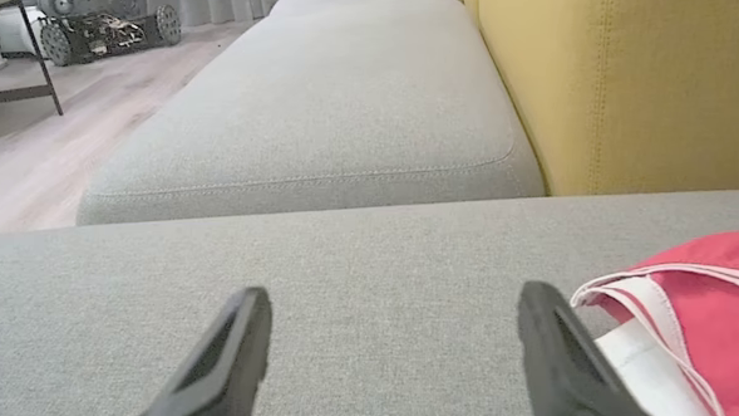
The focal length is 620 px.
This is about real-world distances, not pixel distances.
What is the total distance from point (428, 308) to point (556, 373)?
28.1cm

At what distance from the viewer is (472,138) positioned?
72.7cm

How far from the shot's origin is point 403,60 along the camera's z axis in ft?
3.26

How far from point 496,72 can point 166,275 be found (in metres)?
0.73

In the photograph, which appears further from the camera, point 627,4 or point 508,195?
point 508,195

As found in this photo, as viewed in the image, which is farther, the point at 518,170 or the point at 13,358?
the point at 518,170

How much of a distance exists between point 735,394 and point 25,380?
0.36 metres

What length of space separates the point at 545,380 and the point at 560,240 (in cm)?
35.6

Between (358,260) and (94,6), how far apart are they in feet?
10.92

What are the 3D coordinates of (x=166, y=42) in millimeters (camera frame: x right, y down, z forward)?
(-1068, -868, 3354)

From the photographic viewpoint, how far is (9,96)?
239.6 cm

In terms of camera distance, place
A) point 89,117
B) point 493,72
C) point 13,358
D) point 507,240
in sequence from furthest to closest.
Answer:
point 89,117
point 493,72
point 507,240
point 13,358

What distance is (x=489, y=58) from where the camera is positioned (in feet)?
3.60

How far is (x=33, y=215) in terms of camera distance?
1.54m

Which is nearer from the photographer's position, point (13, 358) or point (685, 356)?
point (685, 356)

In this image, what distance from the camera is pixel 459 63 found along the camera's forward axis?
3.227 feet

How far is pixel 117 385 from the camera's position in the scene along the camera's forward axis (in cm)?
33.7

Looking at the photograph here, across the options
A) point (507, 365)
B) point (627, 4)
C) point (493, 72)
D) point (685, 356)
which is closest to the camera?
point (685, 356)

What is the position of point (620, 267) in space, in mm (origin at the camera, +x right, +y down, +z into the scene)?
(159, 37, 385)

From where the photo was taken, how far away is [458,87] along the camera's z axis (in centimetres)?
87.0

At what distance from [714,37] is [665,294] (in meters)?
0.38

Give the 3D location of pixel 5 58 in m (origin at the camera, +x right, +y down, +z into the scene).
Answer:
(-1.997, -0.817, 3.488)

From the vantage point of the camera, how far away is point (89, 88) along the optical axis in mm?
2699
